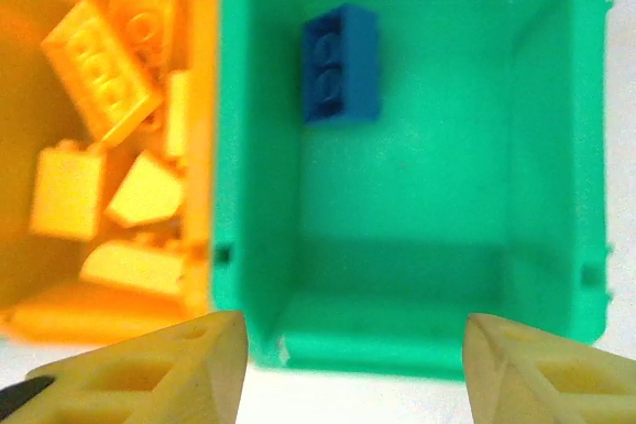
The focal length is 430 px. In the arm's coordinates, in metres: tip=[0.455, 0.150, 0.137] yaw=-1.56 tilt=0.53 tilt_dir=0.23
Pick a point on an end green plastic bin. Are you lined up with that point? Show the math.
End green plastic bin: at (418, 278)
Where the gripper would land: (384, 259)
Error right in the image: about 0.017 m
Error up in the image: about -0.009 m
Image right, in the arm's axes = (cos(yaw), sin(yaw)) = (cos(-1.56), sin(-1.56)) = (0.011, -1.000)
Image up, in the arm's axes = (-sin(yaw), cos(yaw)) = (1.000, 0.011)
Move = error right * image right + error up * image up = 0.017 * (0.011, -1.000) + (-0.009) * (1.000, 0.011) = (-0.009, -0.017) m
New position = tip + move = (0.455, 0.150) + (-0.009, -0.017) = (0.446, 0.133) m
Distance to move = sqrt((-0.009)^2 + (-0.017)^2) = 0.019 m
Lined up (within 0.02 m)? 0.019 < 0.02, so yes
